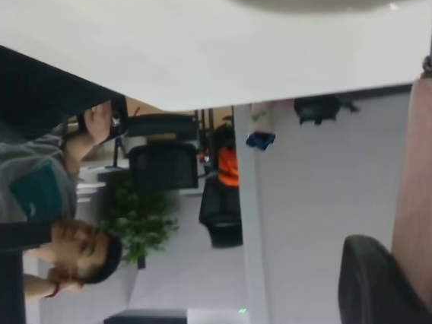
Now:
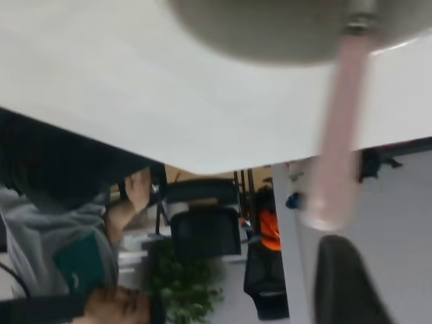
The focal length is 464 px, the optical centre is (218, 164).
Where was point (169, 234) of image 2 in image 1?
[126, 167]
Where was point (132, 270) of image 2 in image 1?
[88, 200]
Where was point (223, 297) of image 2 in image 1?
[178, 226]
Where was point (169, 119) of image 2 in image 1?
[142, 58]
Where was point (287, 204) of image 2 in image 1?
[247, 143]
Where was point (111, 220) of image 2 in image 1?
[69, 150]
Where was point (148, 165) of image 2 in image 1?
[110, 98]
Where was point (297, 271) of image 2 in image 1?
[253, 207]
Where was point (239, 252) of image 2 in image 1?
[196, 186]
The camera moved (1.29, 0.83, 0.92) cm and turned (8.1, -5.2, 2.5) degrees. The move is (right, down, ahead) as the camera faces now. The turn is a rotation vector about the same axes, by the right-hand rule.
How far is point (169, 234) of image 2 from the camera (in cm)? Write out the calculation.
Match in image 1: (126, 167)
Lens distortion: small
Corrected for the turn = (126, 167) rotated by (-8.1, 5.2, -2.5) degrees = (170, 236)
Shift in y = 236 − 234 = 2 px, too small to triangulate
Depth ≈ 315.7 cm
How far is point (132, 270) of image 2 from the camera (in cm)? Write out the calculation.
Match in image 1: (88, 200)
Lens distortion: small
Corrected for the turn = (88, 200) rotated by (-8.1, 5.2, -2.5) degrees = (133, 271)
Shift in x = 133 − 132 = 1 px, too small to triangulate
Depth ≈ 451.4 cm
